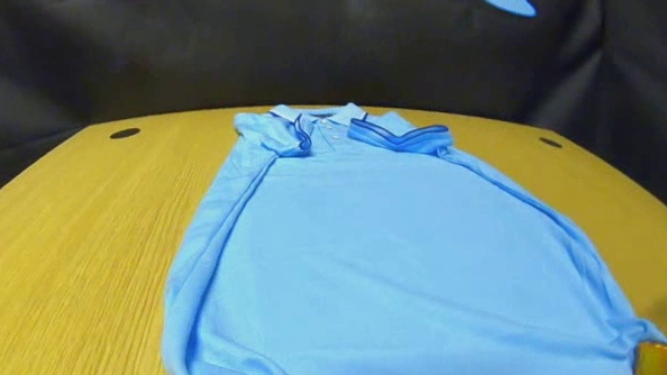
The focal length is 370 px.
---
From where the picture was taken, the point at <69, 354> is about 14 cm away.
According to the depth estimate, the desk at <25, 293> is 18 cm from the camera.
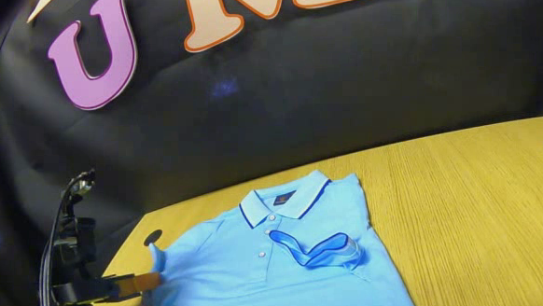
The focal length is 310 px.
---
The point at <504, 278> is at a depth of 19 cm.
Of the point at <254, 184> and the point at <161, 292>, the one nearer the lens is the point at <161, 292>.
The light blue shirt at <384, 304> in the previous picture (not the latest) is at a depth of 20 cm.
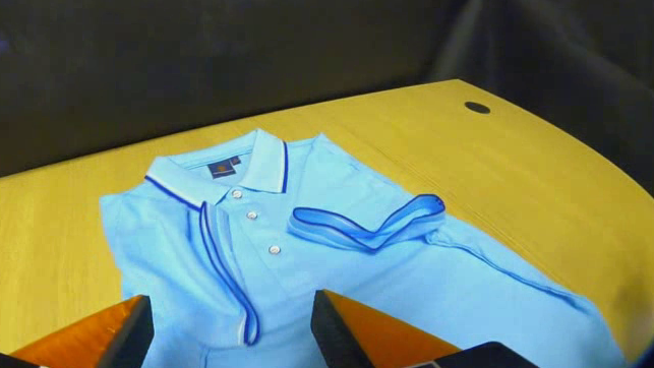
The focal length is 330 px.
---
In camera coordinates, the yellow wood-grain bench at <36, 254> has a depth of 19 cm.
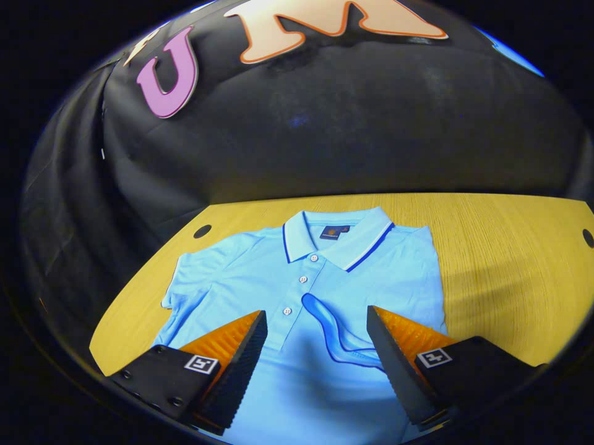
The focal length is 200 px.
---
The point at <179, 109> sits 33 cm from the camera.
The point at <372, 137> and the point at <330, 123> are 7 cm apart.
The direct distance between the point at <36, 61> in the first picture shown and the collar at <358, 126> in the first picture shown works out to 65 cm.
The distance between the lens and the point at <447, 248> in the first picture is 26 cm.
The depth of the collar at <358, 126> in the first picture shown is 48 cm.
